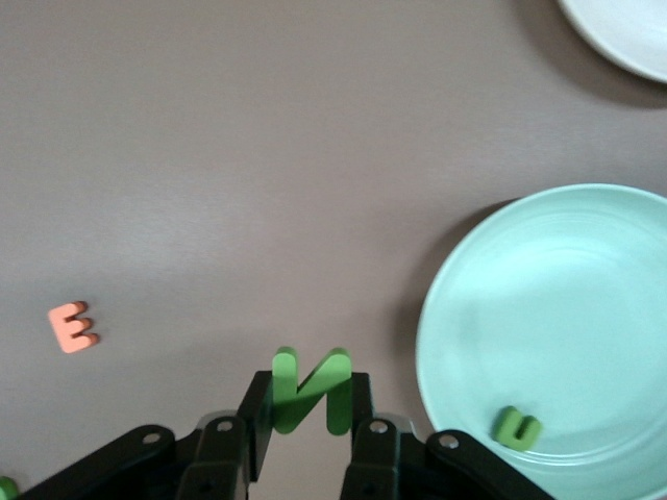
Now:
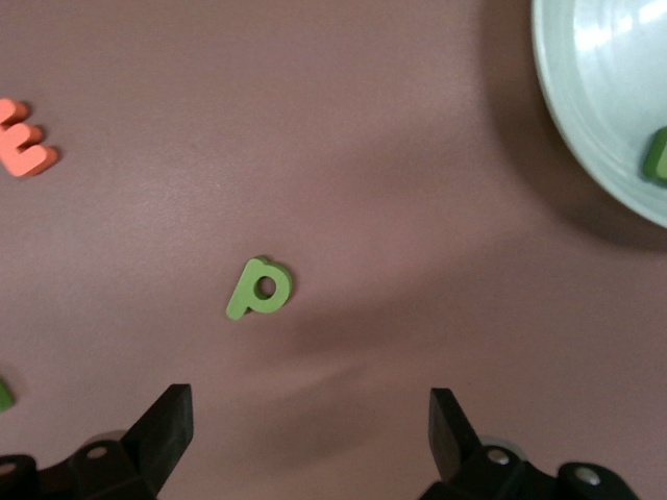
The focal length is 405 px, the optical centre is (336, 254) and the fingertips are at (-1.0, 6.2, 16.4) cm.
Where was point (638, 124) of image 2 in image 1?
[492, 399]
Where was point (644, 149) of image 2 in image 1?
[494, 418]
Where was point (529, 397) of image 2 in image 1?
out of view
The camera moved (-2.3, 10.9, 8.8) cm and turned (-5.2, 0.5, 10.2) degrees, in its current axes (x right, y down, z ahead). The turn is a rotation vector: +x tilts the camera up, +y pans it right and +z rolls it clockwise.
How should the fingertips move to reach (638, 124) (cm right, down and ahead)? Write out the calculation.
Same point in image 1: (492, 399)
Lens distortion: small
Without the rotation = (492, 399) rotated by (5.2, -0.5, -10.2) degrees = (504, 330)
Parallax in y = 330 - 124 = 206 px
Pixels from centre = 330 - 254 = 76 px
Depth = (focal length × move down - pixels from centre × move ahead) / parallax = (405 × 10.9 - 76 × 8.8) / 206 = (4414.5 - 668.8) / 206 = 3745.7 / 206 = 18.2 cm
Right of the camera = (x - centre x) × depth / focal length = (638 - 336) × 18.2 / 405 = 13.6 cm
Down from the camera = (y - centre y) × depth / focal length = (124 - 254) × 18.2 / 405 = -5.8 cm
Offset = (right, down, depth) - fingertips = (13.6, -5.8, 18.2) - (-1.0, 6.2, 16.4) = (14.6, -12.0, 1.8) cm
Between the fingers? no
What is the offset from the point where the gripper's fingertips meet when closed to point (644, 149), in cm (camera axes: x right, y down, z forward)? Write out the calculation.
Same point in image 1: (494, 418)
Lens distortion: small
Without the rotation = (494, 418) rotated by (5.2, -0.5, -10.2) degrees = (508, 347)
Parallax in y = 347 - 149 = 198 px
Pixels from centre = 347 - 254 = 93 px
Depth = (focal length × move down - pixels from centre × move ahead) / parallax = (405 × 10.9 - 93 × 8.8) / 198 = (4414.5 - 818.4) / 198 = 3596.1 / 198 = 18.2 cm
Right of the camera ≈ 14.0 cm
Down from the camera ≈ -4.8 cm
Offset = (right, down, depth) - fingertips = (14.0, -4.8, 18.2) - (-1.0, 6.2, 16.4) = (15.0, -11.0, 1.8) cm
Between the fingers? no
